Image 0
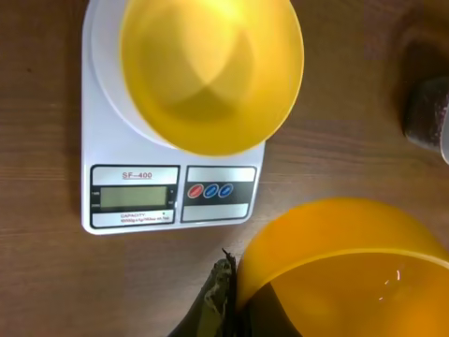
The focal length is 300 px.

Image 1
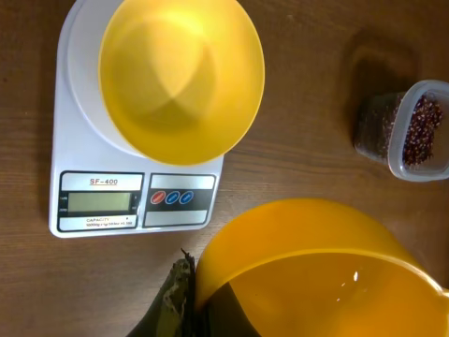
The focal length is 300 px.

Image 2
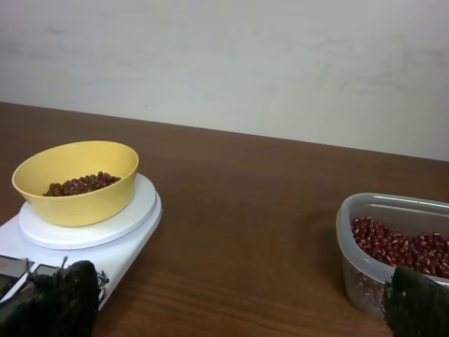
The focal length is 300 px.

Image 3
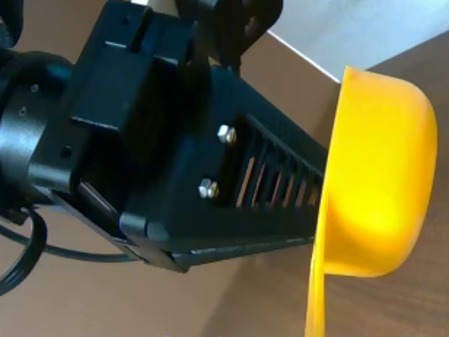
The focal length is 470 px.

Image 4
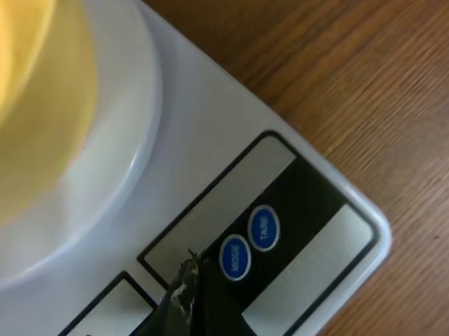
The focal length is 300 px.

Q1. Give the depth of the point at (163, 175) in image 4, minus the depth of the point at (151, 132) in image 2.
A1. -20.4in

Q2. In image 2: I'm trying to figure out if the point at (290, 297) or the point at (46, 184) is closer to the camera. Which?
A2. the point at (290, 297)

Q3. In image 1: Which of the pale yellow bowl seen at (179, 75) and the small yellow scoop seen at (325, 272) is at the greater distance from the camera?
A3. the pale yellow bowl

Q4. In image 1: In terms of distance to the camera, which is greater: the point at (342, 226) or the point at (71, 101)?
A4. the point at (71, 101)

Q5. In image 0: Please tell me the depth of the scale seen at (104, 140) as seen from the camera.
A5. 9.0in

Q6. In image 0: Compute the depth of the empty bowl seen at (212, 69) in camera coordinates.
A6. 9.0in

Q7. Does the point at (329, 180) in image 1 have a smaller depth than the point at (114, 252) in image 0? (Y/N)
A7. N

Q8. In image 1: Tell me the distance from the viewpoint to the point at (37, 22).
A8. 8.5in

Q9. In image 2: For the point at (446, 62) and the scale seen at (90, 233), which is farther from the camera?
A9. the point at (446, 62)

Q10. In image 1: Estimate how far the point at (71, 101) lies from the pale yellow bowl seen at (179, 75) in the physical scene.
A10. 3.3in

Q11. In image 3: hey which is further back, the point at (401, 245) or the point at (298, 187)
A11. the point at (298, 187)

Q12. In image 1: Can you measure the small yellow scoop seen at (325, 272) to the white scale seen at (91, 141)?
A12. 7.8in

